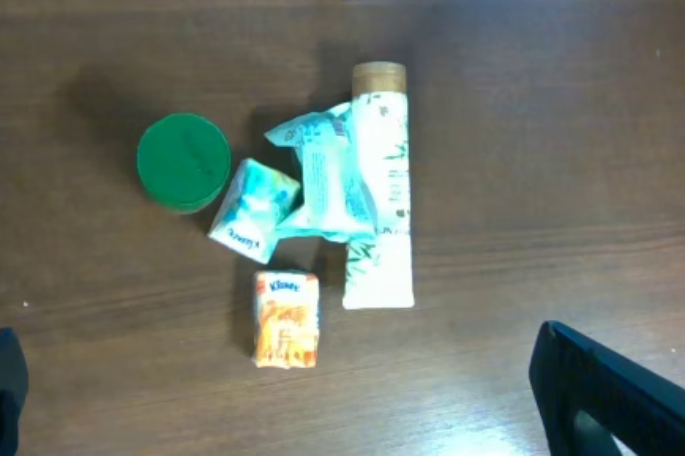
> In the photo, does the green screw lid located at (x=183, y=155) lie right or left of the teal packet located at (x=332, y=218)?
left
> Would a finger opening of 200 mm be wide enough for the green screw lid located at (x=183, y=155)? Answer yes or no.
yes
